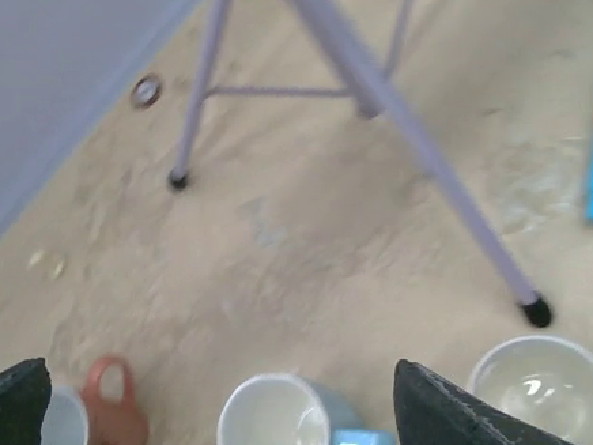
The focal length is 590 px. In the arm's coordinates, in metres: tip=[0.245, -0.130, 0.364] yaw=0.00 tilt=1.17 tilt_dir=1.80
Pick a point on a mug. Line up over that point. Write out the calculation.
Mug: pixel (93, 423)
Spot straight below the gripper: (451, 412)
Offset right in the picture ≈ -0.271 m
Offset up in the picture ≈ -0.009 m
Picture right, in the arm's axes = (cos(yaw), sin(yaw)) = (cos(0.00), sin(0.00)) = (1.000, 0.000)
Picture up, in the arm's axes = (-sin(yaw), cos(yaw)) = (0.000, 1.000)
Move = offset right · picture right + offset up · picture up = -0.271 · (1.000, 0.000) + (-0.009) · (0.000, 1.000) = (-0.271, -0.009) m
Goal = tip + move = (0.245, -0.130) + (-0.271, -0.009) = (-0.026, -0.139) m
Length of the move = √((-0.271)² + (-0.009)²) = 0.271 m
Lined up before the move (within 0.02 m)? 0.271 ≥ 0.02, so no
